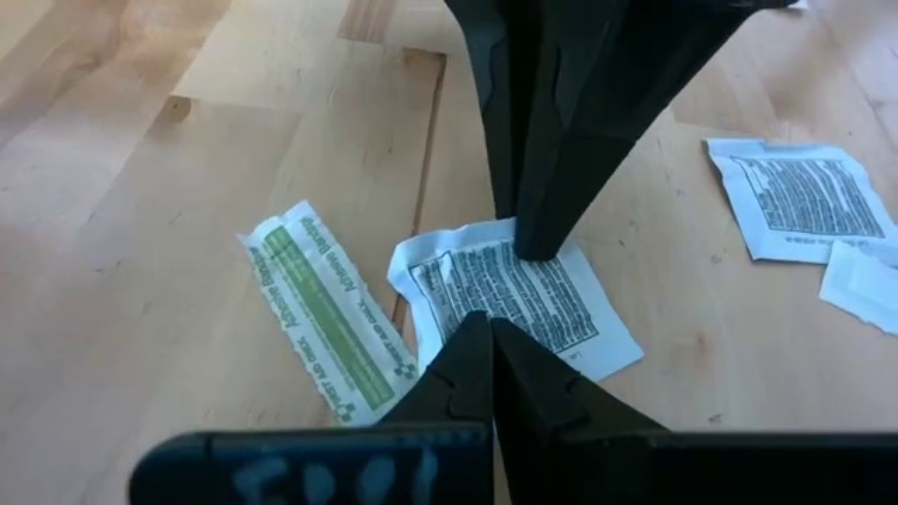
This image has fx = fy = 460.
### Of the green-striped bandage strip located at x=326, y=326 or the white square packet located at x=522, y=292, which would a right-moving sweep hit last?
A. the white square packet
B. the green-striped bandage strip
A.

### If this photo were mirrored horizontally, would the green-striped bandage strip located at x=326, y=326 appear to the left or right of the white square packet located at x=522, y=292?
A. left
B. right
B.

